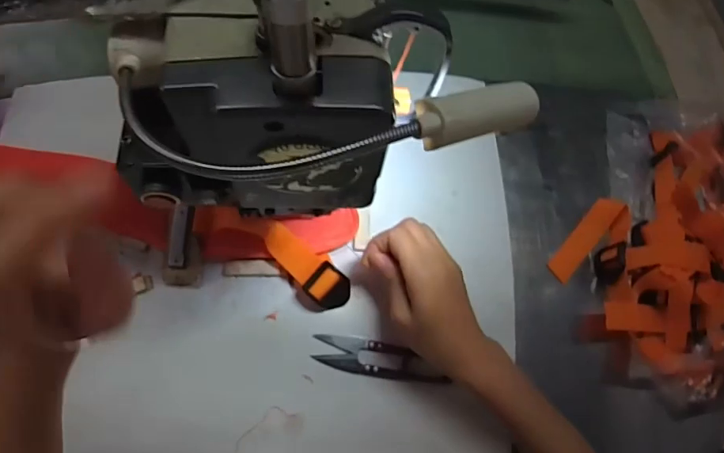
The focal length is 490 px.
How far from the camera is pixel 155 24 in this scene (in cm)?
21.7

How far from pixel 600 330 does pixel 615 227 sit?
105mm

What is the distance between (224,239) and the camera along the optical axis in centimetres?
40.2

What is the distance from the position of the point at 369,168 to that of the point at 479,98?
0.071 metres

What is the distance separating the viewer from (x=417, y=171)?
449 millimetres

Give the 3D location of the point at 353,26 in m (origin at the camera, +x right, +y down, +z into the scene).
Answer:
(0.000, -0.091, 0.212)

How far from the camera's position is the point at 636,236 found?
44.9 centimetres

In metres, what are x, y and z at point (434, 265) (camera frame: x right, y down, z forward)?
(0.053, 0.027, 0.352)

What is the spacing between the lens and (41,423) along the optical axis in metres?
0.219

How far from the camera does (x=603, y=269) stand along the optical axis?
0.436 metres

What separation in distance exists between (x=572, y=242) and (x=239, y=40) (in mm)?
371

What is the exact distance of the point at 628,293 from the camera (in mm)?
419

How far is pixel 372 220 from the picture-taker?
0.434 m

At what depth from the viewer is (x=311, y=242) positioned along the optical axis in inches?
15.98

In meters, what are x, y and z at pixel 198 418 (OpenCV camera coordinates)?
(-0.127, 0.157, 0.359)
